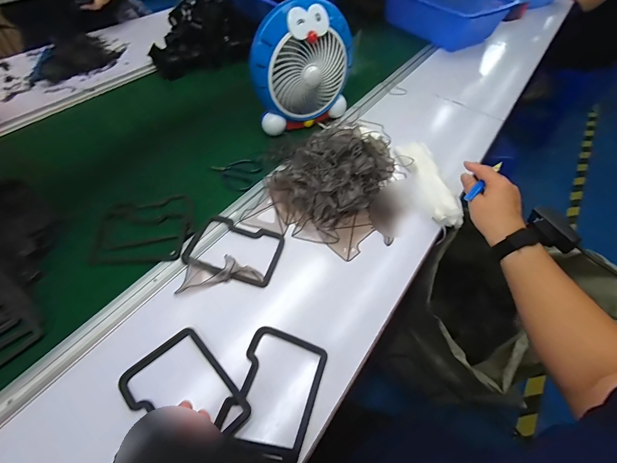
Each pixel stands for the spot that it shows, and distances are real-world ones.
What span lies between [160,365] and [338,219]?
1.152 ft

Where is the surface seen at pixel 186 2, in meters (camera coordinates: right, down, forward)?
(-0.367, -0.686, 0.936)

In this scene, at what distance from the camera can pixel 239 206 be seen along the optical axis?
0.58 m

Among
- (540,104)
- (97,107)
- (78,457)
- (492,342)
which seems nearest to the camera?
(78,457)

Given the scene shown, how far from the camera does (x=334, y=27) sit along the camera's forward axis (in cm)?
63.6

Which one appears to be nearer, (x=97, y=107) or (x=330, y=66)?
(x=330, y=66)

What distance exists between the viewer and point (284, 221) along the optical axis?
0.57 m

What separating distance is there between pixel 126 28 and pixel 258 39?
66.0 centimetres

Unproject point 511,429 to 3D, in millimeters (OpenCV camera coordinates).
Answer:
(666, 648, 1021)

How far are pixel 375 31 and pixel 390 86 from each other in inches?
23.67

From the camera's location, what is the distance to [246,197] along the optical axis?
0.60 meters

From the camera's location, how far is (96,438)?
55.5 centimetres

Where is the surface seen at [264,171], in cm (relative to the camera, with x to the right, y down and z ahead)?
(-9.1, -12.5, 64.8)

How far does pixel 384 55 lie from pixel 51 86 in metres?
1.22

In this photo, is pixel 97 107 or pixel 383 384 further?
pixel 383 384

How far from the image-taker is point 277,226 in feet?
1.83

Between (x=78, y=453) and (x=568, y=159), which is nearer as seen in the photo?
(x=78, y=453)

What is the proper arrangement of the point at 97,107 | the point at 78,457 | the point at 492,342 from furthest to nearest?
the point at 492,342, the point at 97,107, the point at 78,457

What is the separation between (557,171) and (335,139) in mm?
1749

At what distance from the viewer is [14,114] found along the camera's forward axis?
2.336 ft

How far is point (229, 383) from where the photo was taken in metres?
0.39

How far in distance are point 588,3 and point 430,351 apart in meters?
1.74

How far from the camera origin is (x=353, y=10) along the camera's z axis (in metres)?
1.26
